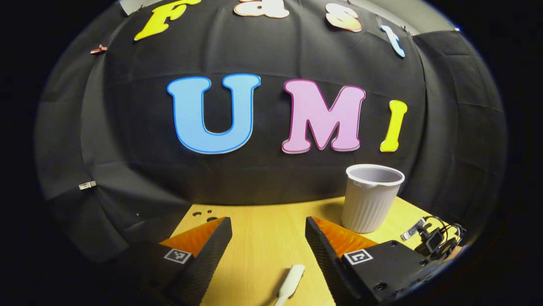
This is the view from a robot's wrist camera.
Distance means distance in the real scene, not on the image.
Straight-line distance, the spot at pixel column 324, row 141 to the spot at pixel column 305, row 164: 12.2 cm.
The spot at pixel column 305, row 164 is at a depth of 58.4 cm.
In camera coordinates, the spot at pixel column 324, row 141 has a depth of 55.2 cm.
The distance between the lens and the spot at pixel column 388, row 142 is 61.4 cm.
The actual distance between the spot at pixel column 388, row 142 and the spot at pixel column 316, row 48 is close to 57.2 cm.
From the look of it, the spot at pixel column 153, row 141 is 46.1 cm from the camera.
